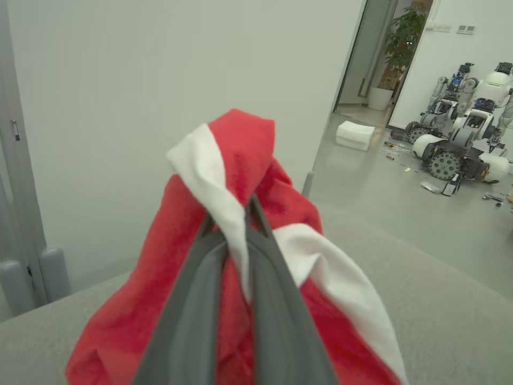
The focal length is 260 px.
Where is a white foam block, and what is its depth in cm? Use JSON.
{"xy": [355, 135], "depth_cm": 236.3}
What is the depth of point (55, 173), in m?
0.456
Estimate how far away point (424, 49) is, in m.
3.102
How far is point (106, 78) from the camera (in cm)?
44.6
